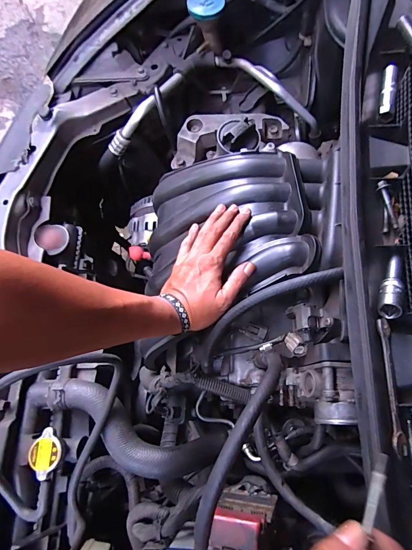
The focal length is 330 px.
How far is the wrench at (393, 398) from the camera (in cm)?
28.3
